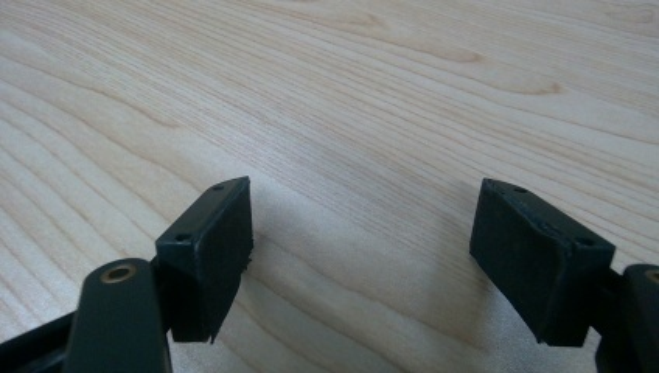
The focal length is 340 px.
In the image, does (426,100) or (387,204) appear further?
(426,100)

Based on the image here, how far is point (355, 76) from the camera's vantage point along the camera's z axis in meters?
0.14

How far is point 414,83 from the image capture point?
5.47 inches

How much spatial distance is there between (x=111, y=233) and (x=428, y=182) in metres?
0.11

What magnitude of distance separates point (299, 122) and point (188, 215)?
0.07 metres

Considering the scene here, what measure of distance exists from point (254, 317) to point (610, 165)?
13.1 cm

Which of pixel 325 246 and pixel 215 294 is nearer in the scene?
pixel 215 294

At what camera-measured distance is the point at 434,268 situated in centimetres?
10.3

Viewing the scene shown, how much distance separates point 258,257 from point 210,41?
105 millimetres

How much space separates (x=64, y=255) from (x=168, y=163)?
0.04 metres

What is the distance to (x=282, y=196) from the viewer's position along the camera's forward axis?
0.12 meters

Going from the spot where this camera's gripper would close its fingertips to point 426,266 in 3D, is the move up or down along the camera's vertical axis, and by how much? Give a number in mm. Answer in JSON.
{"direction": "down", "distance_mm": 18}

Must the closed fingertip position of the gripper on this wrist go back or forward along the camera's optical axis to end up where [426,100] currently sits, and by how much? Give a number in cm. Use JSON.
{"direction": "forward", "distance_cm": 2.2}

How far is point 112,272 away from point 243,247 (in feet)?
0.10

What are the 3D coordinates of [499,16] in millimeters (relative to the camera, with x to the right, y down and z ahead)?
(81, -80, 159)

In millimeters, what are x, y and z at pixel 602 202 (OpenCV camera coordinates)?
(92, 6, 112)

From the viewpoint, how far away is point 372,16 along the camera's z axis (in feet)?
0.52

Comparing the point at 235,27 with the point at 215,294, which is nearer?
the point at 215,294

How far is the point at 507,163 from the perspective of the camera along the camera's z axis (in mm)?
120

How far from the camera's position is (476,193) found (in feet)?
0.38

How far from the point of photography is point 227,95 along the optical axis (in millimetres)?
137

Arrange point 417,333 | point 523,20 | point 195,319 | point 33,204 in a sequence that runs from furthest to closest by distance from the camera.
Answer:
point 523,20
point 33,204
point 417,333
point 195,319

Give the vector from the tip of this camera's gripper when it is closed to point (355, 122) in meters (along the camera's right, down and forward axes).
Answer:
(0.001, -0.031, 0.017)

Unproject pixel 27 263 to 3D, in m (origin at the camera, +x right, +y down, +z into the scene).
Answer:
(-0.094, 0.024, 0.105)

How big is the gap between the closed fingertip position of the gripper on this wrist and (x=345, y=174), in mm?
13

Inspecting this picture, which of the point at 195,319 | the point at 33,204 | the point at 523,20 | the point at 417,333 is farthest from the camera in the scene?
the point at 523,20

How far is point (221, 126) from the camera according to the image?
0.13 meters
